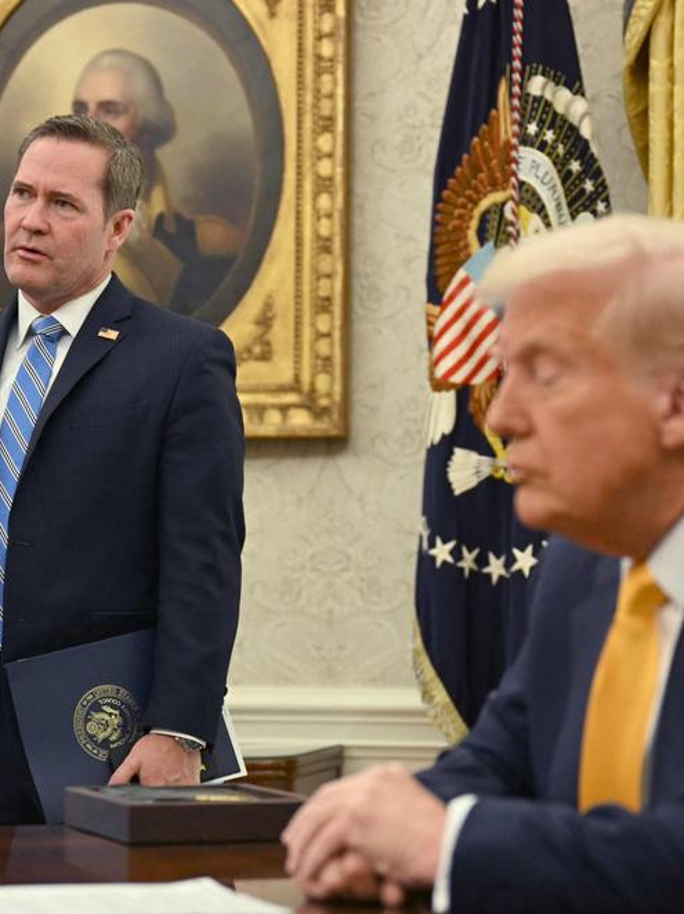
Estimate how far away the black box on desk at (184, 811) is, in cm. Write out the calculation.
Endpoints: (63, 816), (297, 811)
Physical size ≈ 28.5 cm
Size in pixels = sqrt((297 - 63)^2 + (816 - 811)^2) = 234 px
Focal length ≈ 1810 px
Distance = focal length * physical size / size in pixels = 1810 * 28.5 / 234 = 220.4 cm
